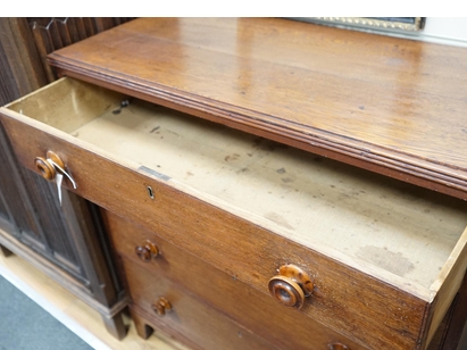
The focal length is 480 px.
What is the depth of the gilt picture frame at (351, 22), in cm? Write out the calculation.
Opposite edges: (294, 19), (425, 19)
Physical span ~ 24.0 cm
Span in pixels = 425 - 294 = 131 px
Distance from the camera = focal length * physical span / span in pixels = 480 * 24.0 / 131 = 87.9 cm
